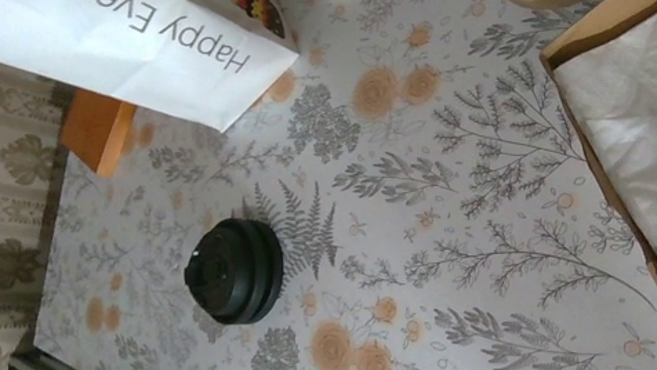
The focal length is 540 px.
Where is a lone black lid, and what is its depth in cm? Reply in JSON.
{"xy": [233, 271], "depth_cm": 42.3}
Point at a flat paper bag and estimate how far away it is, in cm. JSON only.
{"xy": [102, 8], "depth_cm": 35.2}
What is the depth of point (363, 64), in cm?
42.1
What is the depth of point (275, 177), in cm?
46.3
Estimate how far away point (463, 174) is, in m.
0.359
